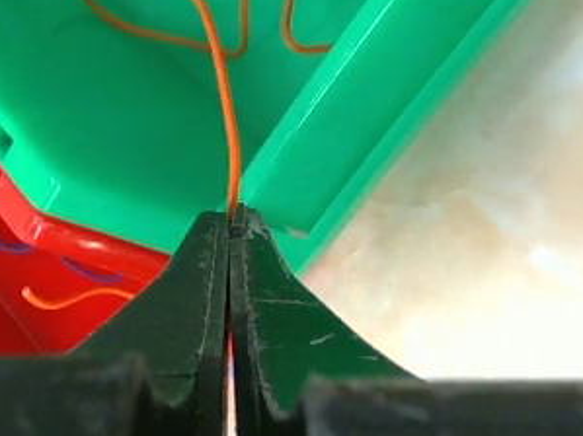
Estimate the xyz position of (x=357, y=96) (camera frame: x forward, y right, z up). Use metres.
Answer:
(0.151, 0.013, 0.024)

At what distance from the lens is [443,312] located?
0.20 meters

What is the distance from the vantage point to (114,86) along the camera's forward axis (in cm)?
18.8

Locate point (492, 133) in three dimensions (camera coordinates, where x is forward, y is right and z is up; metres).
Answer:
(0.186, 0.048, 0.021)

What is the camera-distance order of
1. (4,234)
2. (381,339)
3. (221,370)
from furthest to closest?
(4,234)
(381,339)
(221,370)

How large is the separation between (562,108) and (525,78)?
11mm

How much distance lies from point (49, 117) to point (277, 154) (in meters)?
0.05

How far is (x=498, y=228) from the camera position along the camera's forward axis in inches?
7.49

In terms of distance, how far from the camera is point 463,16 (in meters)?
0.14

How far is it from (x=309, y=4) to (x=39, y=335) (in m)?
0.16

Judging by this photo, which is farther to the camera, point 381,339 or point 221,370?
point 381,339

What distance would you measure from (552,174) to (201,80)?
0.10 m

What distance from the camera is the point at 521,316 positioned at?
0.19 meters

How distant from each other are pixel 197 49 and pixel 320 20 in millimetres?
39

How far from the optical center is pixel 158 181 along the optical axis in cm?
16.7

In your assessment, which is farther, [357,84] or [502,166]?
[502,166]

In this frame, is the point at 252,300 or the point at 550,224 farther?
the point at 550,224

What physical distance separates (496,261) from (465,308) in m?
0.01

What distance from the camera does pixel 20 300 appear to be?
27.7 centimetres

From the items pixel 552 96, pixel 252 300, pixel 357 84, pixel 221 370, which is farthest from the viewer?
pixel 552 96

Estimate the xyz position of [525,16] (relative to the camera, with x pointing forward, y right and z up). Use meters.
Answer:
(0.176, 0.054, 0.047)

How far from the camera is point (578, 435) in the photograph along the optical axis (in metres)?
0.03

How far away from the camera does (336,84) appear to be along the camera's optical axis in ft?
0.49
